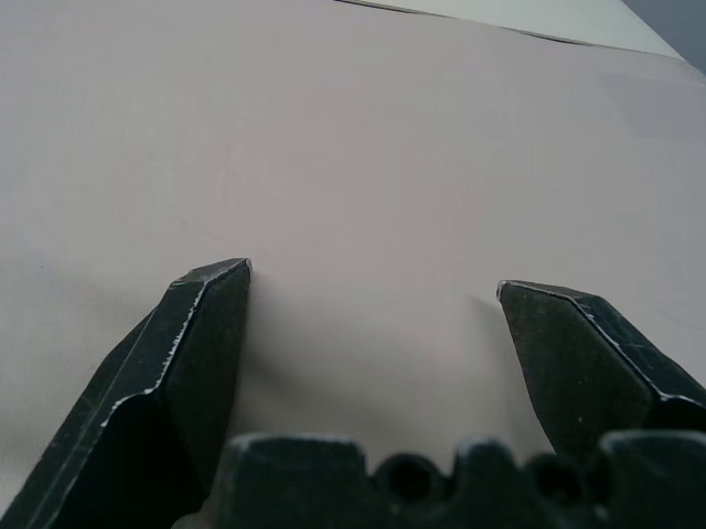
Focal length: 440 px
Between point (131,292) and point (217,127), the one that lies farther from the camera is point (217,127).
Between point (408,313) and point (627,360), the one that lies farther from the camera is point (408,313).
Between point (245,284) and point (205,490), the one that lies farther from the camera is point (245,284).
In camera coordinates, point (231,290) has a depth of 8.5 cm.
